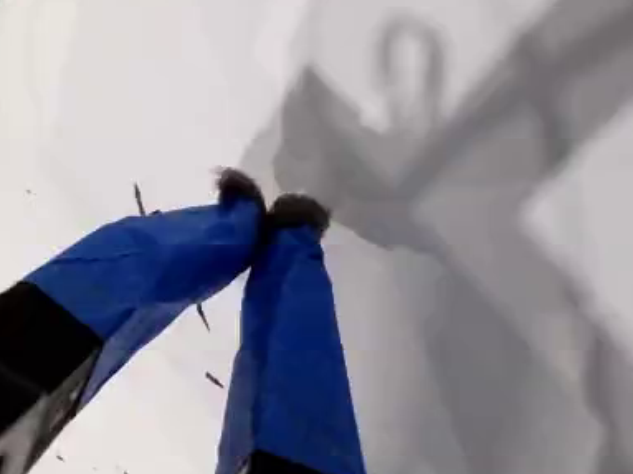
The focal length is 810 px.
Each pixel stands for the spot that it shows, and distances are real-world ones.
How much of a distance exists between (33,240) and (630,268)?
0.217 meters

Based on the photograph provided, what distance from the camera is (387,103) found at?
0.642 ft

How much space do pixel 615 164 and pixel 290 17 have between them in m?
0.088

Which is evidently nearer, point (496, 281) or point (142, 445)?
point (496, 281)

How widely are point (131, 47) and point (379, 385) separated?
12.6 cm

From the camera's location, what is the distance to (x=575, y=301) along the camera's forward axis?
0.577 ft

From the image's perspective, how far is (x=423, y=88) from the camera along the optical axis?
189 mm

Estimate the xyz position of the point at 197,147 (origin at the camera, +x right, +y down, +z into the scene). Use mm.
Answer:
(-35, -26, 238)

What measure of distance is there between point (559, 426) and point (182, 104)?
135mm

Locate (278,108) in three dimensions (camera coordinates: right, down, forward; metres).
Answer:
(-0.010, -0.034, 0.217)

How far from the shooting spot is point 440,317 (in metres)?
0.197

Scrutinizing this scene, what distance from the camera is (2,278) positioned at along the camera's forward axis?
324 mm

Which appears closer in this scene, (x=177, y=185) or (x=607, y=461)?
(x=607, y=461)

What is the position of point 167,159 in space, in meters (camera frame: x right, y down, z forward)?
(-0.045, -0.024, 0.246)

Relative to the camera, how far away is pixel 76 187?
278 millimetres

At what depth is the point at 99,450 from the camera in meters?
0.300

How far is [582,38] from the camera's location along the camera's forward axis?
6.56 inches

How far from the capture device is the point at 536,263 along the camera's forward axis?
18.0 centimetres

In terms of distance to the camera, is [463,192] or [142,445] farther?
[142,445]

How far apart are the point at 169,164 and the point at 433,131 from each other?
0.299 feet

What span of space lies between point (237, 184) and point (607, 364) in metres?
0.109
